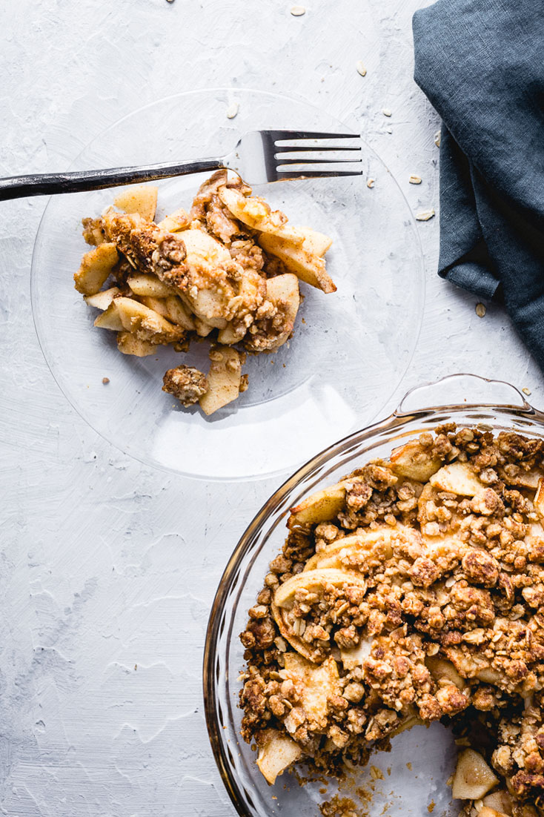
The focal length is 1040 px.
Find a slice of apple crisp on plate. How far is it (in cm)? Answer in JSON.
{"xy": [199, 281], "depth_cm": 50.6}
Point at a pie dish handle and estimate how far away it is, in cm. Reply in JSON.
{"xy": [462, 394], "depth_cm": 54.5}
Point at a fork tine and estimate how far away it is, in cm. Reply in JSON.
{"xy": [309, 135], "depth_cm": 53.7}
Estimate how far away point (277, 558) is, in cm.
51.4
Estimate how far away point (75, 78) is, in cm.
56.1
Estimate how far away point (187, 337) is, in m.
0.542
